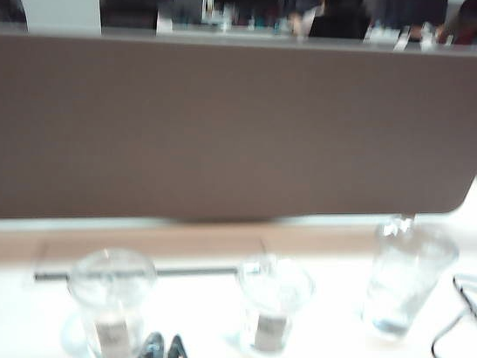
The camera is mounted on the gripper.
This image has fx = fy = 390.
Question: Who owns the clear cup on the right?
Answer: Can't tell from the photo.

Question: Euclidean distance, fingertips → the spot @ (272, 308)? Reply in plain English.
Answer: Distance from the fingertips to the spot @ (272, 308): 36.6 cm.

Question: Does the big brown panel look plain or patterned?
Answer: Plain, with no clear pattern.

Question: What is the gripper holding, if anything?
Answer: The gripper doesn't appear to be holding anything.

